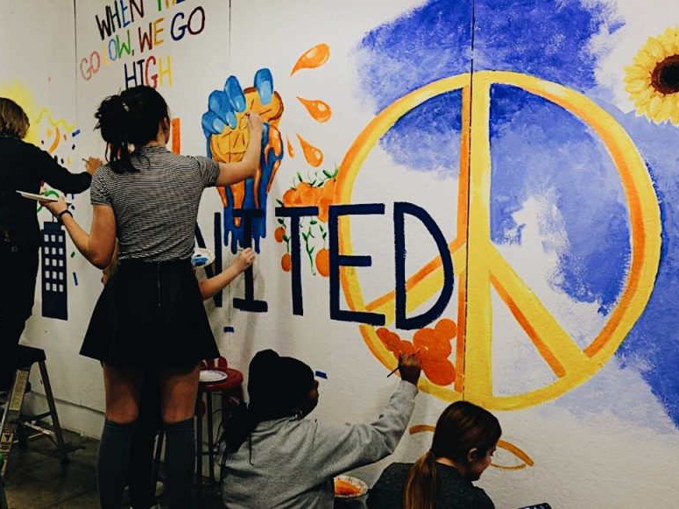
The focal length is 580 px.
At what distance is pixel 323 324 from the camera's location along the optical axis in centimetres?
233

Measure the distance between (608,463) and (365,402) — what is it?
2.78 feet

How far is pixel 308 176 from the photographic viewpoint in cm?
233

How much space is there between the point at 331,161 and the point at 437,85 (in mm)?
501

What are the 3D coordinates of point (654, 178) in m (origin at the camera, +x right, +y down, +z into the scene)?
(0.89, -0.22, 1.67)

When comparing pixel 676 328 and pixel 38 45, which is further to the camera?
pixel 38 45

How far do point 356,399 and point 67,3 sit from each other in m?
2.66

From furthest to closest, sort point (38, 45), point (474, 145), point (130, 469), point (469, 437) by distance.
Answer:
1. point (38, 45)
2. point (130, 469)
3. point (474, 145)
4. point (469, 437)

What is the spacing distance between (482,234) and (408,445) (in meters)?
0.81

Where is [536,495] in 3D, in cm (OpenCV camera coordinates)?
(63, 77, 189)

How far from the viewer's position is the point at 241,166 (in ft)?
7.09

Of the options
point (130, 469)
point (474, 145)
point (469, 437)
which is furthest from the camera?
point (130, 469)

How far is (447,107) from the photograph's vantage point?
1984 mm

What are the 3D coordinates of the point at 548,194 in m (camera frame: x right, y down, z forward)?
(0.65, -0.19, 1.83)

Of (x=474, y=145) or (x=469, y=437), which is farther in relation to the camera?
(x=474, y=145)

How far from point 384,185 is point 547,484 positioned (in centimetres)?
113

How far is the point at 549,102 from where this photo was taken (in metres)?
1.82

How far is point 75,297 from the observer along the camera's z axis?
129 inches

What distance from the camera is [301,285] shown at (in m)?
2.38

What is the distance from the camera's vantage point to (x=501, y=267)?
1912mm

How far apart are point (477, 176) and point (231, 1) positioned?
138 cm

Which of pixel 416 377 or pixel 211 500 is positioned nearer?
pixel 416 377

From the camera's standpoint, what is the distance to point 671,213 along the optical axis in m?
1.66
